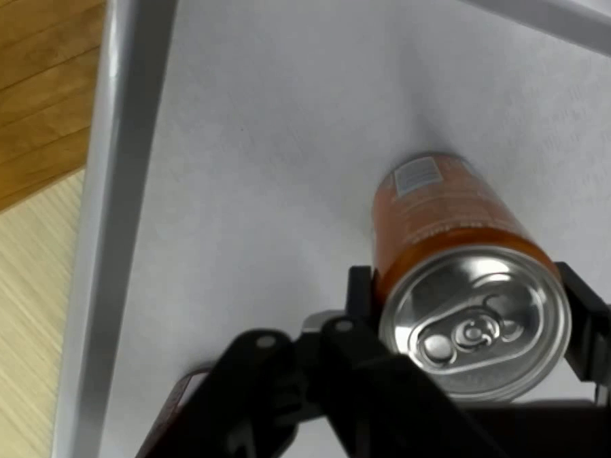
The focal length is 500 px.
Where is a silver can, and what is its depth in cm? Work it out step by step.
Location: (476, 314)
Edge pixels: (415, 266), (549, 371)
Size in pixels = sqrt((549 - 415)**2 + (371 - 266)**2) = 170 px
Physical size ~ 5.0 cm
Depth = focal length * physical size / size in pixels = 500 * 5.0 / 170 = 14.7 cm
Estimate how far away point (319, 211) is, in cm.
23.4
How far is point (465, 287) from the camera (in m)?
0.137
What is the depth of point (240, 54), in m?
0.208
